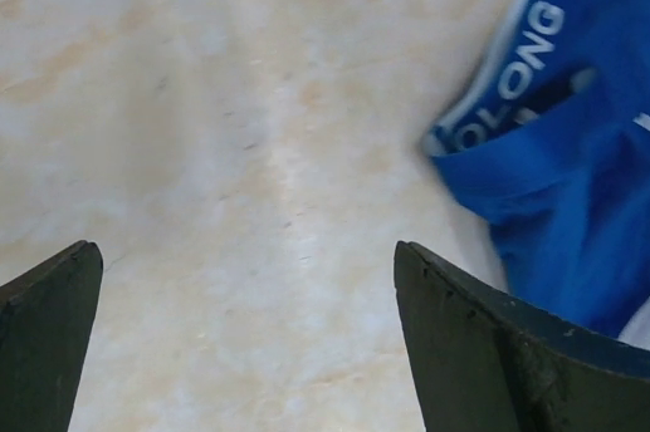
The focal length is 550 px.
- If the image were mistakenly rotated a full 360 degrees, which side of centre would the blue underwear near (609, 161) land on, left or right?
= right
- If the goal is to get the blue underwear near (609, 161) nearer the photo's vertical midline, should I tap its left or right side?
= right
